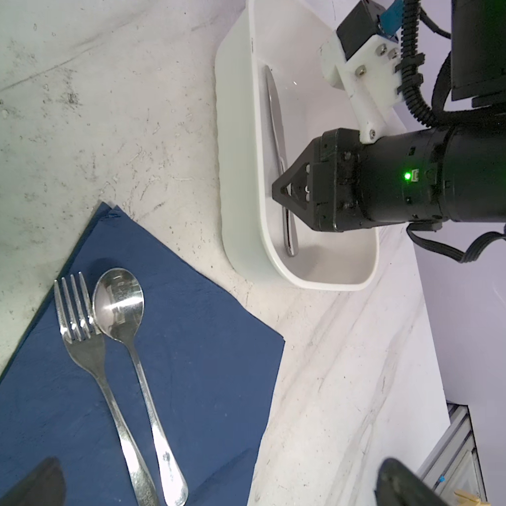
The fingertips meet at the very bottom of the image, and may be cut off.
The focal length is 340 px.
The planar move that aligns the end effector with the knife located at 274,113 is 5.7 centimeters to the right and 8.3 centimeters up.
